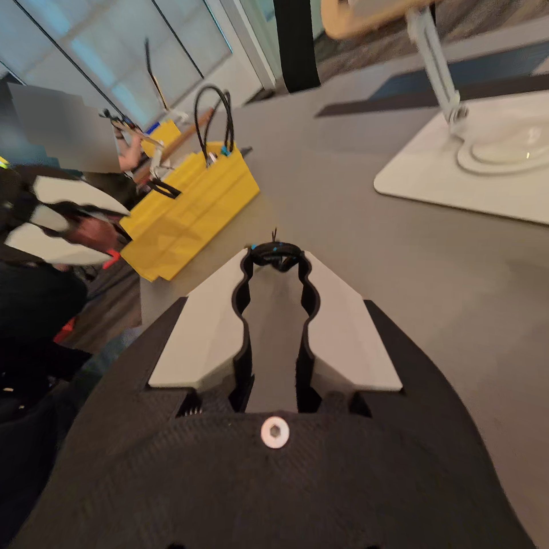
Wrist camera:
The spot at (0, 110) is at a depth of 237.2 cm.
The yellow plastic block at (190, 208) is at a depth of 41.8 cm.
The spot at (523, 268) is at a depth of 17.1 cm.
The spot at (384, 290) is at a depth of 21.8 cm.
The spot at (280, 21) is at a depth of 105.4 cm.
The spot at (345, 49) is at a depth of 324.0 cm.
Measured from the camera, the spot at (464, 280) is 18.6 cm away.
